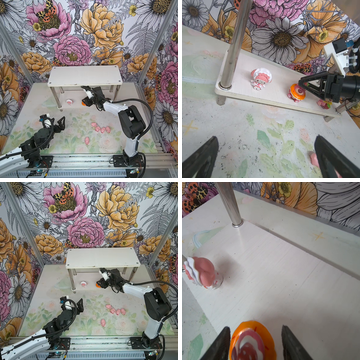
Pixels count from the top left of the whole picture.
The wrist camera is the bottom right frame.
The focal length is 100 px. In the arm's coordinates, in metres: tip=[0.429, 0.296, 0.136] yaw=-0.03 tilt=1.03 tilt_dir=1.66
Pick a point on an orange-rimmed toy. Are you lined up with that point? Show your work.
Orange-rimmed toy: at (251, 340)
Where the gripper would land if it went straight down: (256, 332)
Error right in the image ≈ -0.004 m
Error up in the image ≈ -0.006 m
Image right, in the arm's axes = (cos(yaw), sin(yaw)) = (cos(-0.03), sin(-0.03)) = (1.000, -0.030)
Image up, in the arm's axes = (-sin(yaw), cos(yaw)) = (0.030, 1.000)
Move = error right × image right + error up × image up = -0.004 × (1.000, -0.030) + (-0.006) × (0.030, 1.000) = (-0.004, -0.006) m
Target = tip + move = (0.429, 0.296) + (-0.004, -0.006) = (0.425, 0.290) m
Length of the move = √((-0.004)² + (-0.006)²) = 0.007 m
Lined up (within 0.02 m)? 0.007 < 0.02, so yes
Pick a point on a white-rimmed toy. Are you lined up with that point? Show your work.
White-rimmed toy: at (202, 272)
Where the gripper would land if it went straight down: (256, 332)
Error right in the image ≈ -0.078 m
Error up in the image ≈ 0.073 m
Image right, in the arm's axes = (cos(yaw), sin(yaw)) = (cos(-0.03), sin(-0.03)) = (1.000, -0.030)
Image up, in the arm's axes = (-sin(yaw), cos(yaw)) = (0.030, 1.000)
Move = error right × image right + error up × image up = -0.078 × (1.000, -0.030) + 0.073 × (0.030, 1.000) = (-0.076, 0.075) m
Target = tip + move = (0.429, 0.296) + (-0.076, 0.075) = (0.353, 0.371) m
Length of the move = √((-0.076)² + 0.075²) = 0.107 m
Lined up (within 0.02 m)? 0.107 ≥ 0.02, so no
